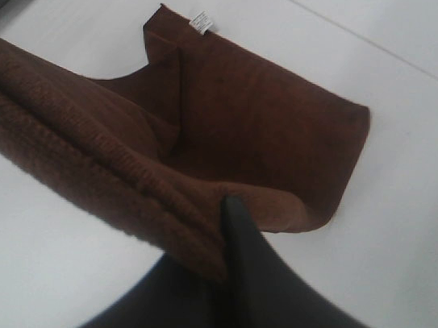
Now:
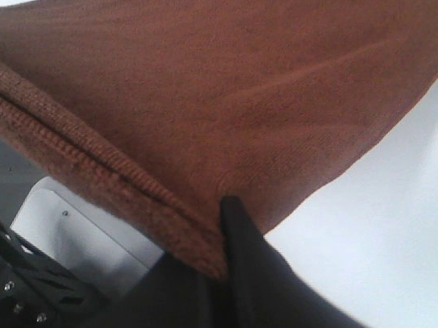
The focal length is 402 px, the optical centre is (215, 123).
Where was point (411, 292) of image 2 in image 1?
out of view
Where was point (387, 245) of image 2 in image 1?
out of view
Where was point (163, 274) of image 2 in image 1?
on the gripper
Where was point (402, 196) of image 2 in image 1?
out of view
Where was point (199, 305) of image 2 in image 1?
on the gripper
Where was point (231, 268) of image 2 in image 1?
on the gripper
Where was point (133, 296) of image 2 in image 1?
on the gripper
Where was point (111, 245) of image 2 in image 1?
out of view
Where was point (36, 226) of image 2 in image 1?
out of view
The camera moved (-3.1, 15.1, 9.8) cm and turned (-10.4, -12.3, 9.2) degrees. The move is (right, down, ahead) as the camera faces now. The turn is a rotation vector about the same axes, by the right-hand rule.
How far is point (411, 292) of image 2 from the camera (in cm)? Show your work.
In image 1: out of view, so can't triangulate
Depth: about 32.7 cm
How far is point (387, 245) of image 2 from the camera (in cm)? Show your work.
In image 1: out of view, so can't triangulate
Depth: about 33.7 cm
